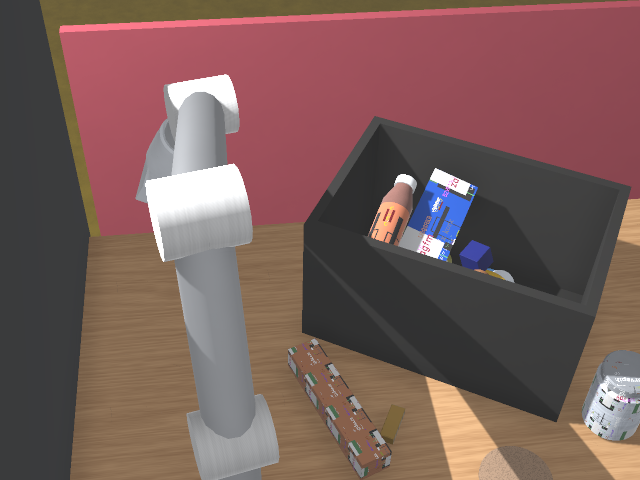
### How far does the bottle at [394, 211] lie from the point of view of this shot (m)? A rough figure will do.
Its depth is about 1.20 m.

### How far does the block at [476, 256] lie from the point of view of this shot (m)? A rough figure will do.
Its depth is about 1.20 m.

### How far does point [424, 285] lie from the point of view of this shot (m)? A rough figure will do.
Its depth is about 1.14 m.

### How far does the jar at [614, 397] lie from the point of view of this shot (m)? A rough figure will do.
Its depth is about 1.13 m.

### How far does point [25, 460] lie from the point of view of this shot (m)? A rough figure will do.
Its depth is about 0.90 m.

### How far does point [546, 280] lie from the point of view of this shot (m)? A rough figure will do.
Its depth is about 1.39 m.

### How far back from the lens is point [485, 465] (m)? A rough figure will do.
Around 1.16 m.

